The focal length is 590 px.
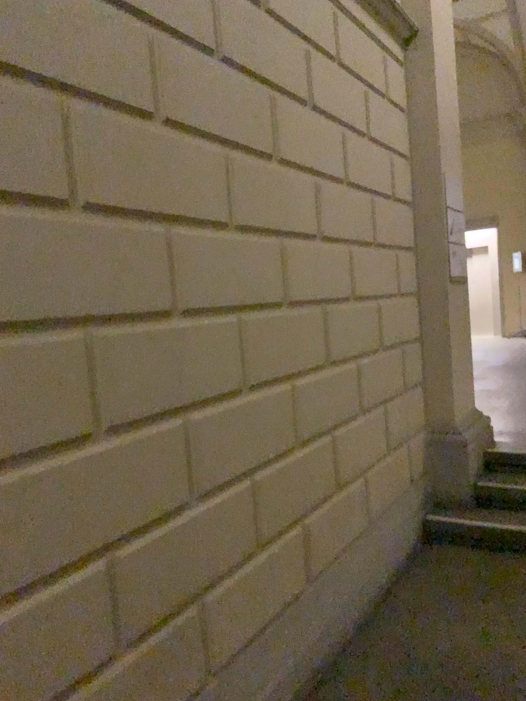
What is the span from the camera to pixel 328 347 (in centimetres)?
258

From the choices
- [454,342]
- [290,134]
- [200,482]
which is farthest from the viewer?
[454,342]

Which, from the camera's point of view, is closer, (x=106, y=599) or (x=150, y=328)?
(x=106, y=599)

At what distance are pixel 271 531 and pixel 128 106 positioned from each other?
4.83ft

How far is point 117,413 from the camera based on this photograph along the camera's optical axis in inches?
58.9

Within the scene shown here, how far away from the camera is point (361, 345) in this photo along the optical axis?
2896mm

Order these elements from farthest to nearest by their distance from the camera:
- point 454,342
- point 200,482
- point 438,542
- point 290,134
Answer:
point 454,342 → point 438,542 → point 290,134 → point 200,482

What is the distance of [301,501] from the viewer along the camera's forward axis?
7.59 feet

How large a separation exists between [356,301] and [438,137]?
161 cm

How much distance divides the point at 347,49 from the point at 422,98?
1048 millimetres

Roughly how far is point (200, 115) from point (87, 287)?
75 cm

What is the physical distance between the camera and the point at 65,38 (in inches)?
54.3

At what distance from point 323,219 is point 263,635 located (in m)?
1.67

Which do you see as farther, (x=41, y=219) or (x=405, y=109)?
(x=405, y=109)

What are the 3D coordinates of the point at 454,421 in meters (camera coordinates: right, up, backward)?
(1.28, -0.52, -3.90)

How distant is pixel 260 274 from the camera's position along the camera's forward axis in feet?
6.93

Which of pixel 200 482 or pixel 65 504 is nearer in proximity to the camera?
pixel 65 504

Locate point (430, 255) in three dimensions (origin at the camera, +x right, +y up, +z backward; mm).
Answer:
(1046, 548, -3648)

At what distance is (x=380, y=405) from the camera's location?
308 cm

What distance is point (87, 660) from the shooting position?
137 cm

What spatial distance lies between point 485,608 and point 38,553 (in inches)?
88.9

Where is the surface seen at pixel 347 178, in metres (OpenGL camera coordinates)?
(0.41, 0.79, -2.83)

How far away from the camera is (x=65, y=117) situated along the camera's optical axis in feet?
4.50
